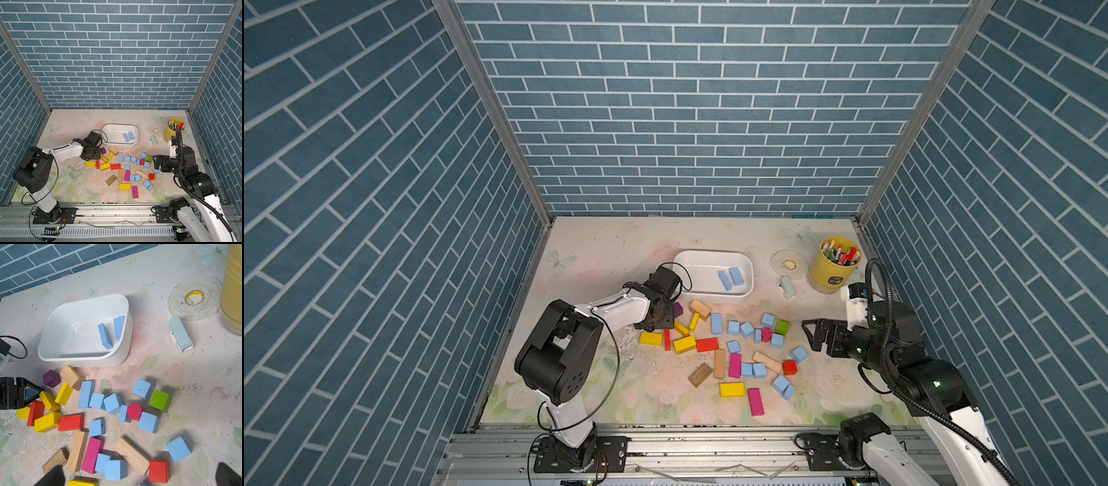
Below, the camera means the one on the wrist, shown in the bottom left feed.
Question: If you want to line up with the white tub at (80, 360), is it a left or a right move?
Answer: left

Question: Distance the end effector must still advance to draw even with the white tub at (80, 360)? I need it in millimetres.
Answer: ~282 millimetres

